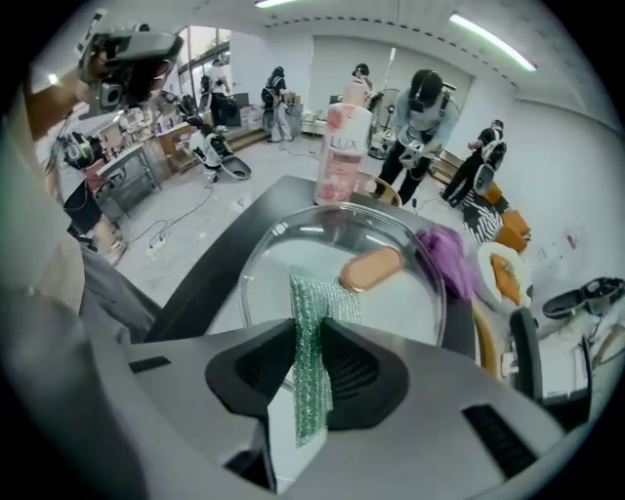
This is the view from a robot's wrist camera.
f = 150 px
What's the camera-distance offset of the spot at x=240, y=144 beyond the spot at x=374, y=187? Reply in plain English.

In this image, the spot at x=240, y=144 is behind the spot at x=374, y=187 by roughly 1.602 m.

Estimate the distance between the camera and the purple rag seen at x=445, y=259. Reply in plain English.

The estimated depth of the purple rag seen at x=445, y=259 from the camera is 0.188 m.

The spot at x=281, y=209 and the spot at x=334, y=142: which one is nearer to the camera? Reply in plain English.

Between the spot at x=281, y=209 and the spot at x=334, y=142, the one more in the foreground is the spot at x=334, y=142.

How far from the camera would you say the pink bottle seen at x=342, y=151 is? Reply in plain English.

The camera sees the pink bottle seen at x=342, y=151 at a depth of 0.207 m.

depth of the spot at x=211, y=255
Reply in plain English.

The camera's distance to the spot at x=211, y=255 comes out to 0.214 m.

